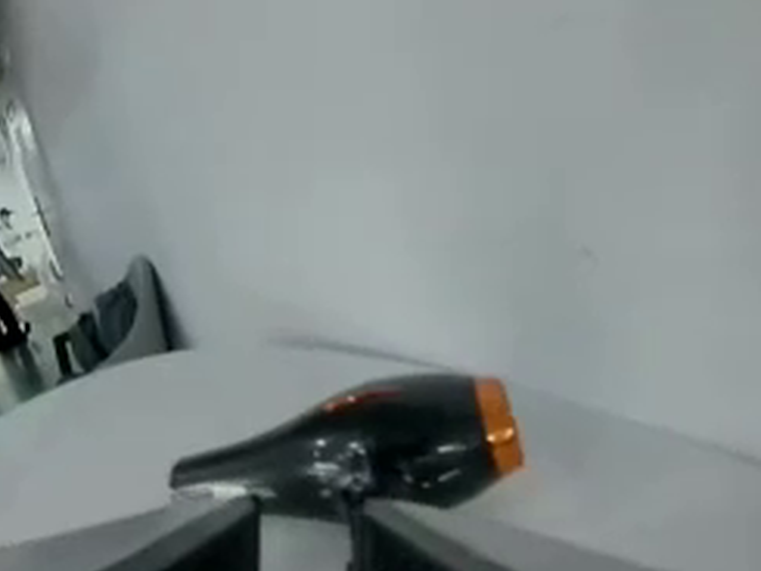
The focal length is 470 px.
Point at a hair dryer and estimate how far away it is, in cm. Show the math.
Pixel: (433, 436)
Edges: (340, 394), (350, 499)
Size in pixels = sqrt((350 - 340)**2 + (499 - 394)**2) = 105 px
Physical size ~ 5.8 cm
Distance from the camera = focal length * physical size / size in pixels = 470 * 5.8 / 105 = 26.0 cm
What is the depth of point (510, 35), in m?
0.263
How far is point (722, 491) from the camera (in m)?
0.220
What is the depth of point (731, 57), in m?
0.172
